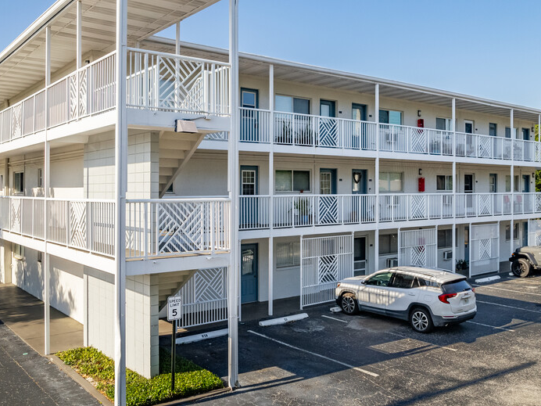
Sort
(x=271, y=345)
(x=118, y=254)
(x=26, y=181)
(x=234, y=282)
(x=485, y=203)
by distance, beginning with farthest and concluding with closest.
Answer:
(x=485, y=203) → (x=26, y=181) → (x=271, y=345) → (x=234, y=282) → (x=118, y=254)

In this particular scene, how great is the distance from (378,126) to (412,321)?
301 inches

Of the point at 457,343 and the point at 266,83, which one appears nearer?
the point at 457,343

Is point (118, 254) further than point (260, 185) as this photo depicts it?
No

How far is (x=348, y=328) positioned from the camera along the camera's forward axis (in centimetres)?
1343

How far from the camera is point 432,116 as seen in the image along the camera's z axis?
22688 millimetres

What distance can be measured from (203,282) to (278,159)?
5.33 metres

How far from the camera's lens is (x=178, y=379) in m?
9.32

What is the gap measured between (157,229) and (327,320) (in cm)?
751

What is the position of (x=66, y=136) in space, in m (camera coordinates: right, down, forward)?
(-4.49, -1.46, 10.31)

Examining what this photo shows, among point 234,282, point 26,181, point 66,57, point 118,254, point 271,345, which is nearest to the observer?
point 118,254

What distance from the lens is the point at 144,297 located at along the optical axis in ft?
31.8

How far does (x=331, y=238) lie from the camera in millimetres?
16289

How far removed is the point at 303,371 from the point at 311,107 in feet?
34.3

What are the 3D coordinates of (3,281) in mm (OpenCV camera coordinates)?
(-11255, 3283, 19956)

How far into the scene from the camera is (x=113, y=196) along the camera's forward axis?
11.1 metres

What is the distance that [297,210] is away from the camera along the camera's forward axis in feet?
51.4

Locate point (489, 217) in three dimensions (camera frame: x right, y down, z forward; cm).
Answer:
(981, 65, 2157)

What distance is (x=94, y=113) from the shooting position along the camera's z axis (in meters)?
9.20

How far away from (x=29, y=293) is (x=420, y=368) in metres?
14.1

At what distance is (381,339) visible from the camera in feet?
40.9

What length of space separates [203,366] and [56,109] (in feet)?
22.9
